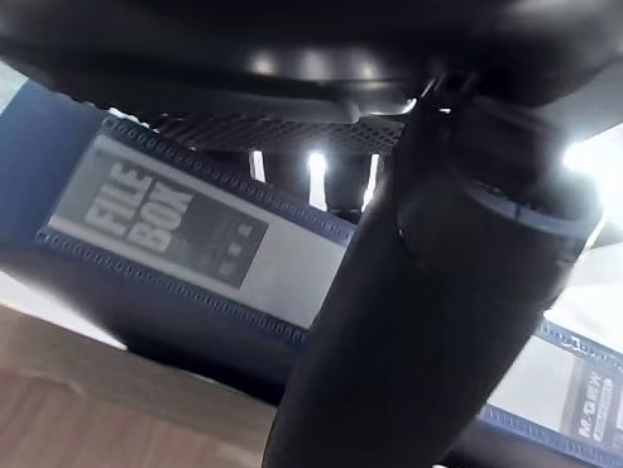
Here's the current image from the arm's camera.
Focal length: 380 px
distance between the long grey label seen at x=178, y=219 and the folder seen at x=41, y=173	1.3 inches
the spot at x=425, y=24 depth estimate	1.6 inches
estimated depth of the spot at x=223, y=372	4.5 inches
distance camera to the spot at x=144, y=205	3.7 inches
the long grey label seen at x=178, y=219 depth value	3.7 inches
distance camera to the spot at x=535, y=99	1.8 inches
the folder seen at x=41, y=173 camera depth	3.8 inches
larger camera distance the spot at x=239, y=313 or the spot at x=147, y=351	the spot at x=147, y=351
